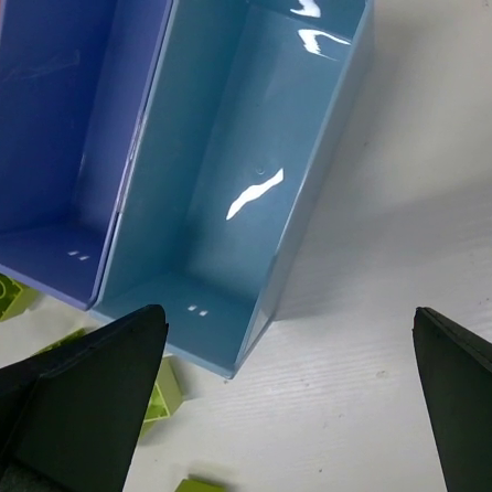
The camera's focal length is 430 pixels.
**From the wrist camera, does the periwinkle bin at (x=75, y=65) show up left or right of the gripper?**
Left

**Give me the depth of the periwinkle bin at (x=75, y=65). (Unit: metres)**
0.229 metres

